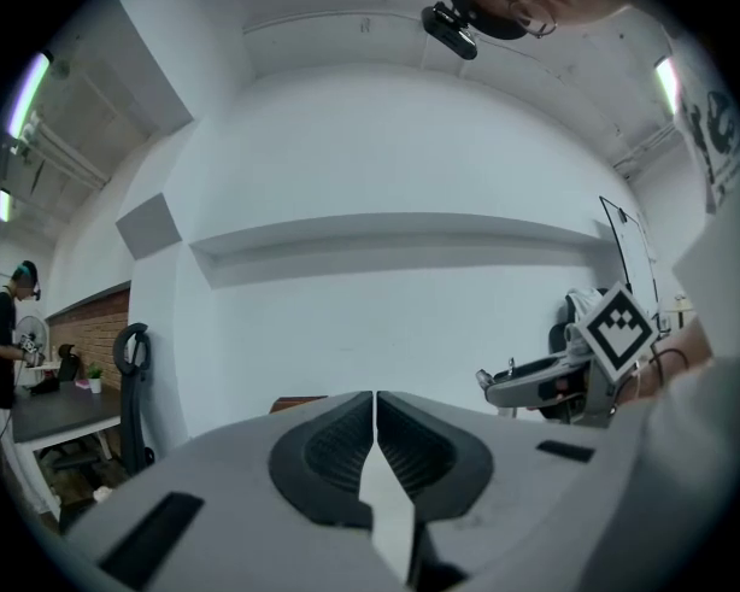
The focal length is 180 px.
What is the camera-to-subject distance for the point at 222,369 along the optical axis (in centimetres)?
59.8

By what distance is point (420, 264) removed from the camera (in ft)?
2.372

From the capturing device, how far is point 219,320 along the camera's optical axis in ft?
2.086

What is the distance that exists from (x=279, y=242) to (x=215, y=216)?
279mm

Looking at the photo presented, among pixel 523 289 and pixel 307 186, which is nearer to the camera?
pixel 307 186

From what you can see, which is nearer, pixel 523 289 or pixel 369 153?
pixel 369 153

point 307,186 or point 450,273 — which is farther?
point 450,273

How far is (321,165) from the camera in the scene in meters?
0.599

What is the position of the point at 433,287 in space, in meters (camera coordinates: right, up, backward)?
(0.254, 0.034, -0.708)

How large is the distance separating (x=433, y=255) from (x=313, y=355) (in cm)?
62.2

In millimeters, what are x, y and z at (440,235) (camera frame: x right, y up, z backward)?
(310, 266, -751)

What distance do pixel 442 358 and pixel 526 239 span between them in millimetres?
799

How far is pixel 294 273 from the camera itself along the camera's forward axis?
69.0 centimetres

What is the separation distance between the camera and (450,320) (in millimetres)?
687

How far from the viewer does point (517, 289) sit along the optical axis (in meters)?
0.731

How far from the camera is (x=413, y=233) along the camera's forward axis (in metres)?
0.735

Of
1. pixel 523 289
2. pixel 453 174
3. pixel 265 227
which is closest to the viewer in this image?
pixel 265 227

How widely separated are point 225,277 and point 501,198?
1.228 meters

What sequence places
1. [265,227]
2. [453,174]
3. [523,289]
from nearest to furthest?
[265,227] < [453,174] < [523,289]

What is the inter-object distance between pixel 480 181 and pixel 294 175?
74.7 cm

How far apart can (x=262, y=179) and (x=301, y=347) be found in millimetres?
675

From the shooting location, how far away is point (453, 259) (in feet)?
2.414

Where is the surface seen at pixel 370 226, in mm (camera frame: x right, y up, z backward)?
(2, 261, -654)
